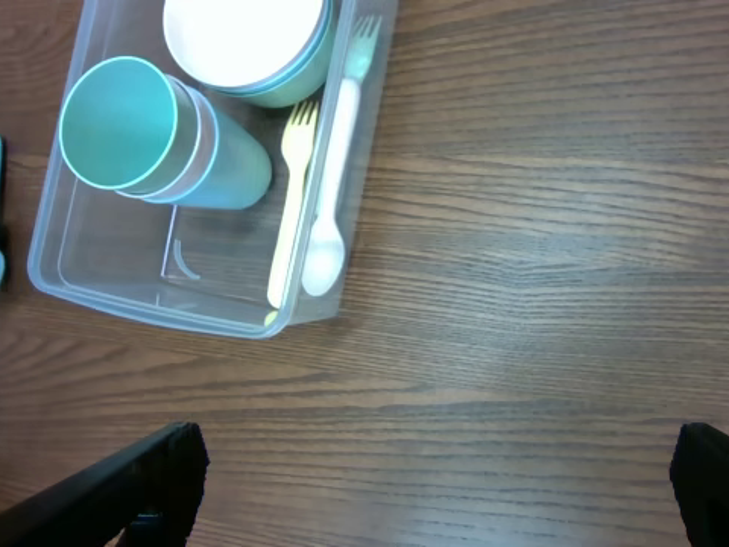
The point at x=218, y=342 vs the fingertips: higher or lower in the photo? Higher.
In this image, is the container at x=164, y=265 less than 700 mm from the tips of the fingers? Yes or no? Yes.
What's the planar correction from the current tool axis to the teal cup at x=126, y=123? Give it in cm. Left by 19.3 cm, then up by 2.8 cm.
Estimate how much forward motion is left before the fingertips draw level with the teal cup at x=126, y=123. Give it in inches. 9.6 in.
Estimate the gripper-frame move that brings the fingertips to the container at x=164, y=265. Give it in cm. Left by 21.7 cm, then down by 8.9 cm, then forward by 28.9 cm.
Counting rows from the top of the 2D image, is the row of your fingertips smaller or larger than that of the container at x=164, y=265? Larger.
